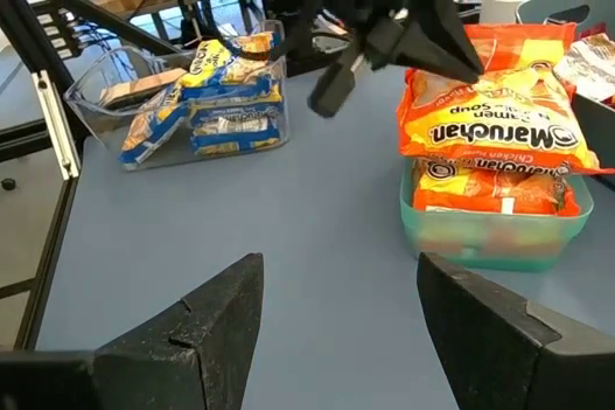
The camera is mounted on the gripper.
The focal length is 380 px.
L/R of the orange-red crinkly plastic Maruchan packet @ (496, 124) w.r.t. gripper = right
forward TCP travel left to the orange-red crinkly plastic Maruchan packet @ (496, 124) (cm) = 17.0
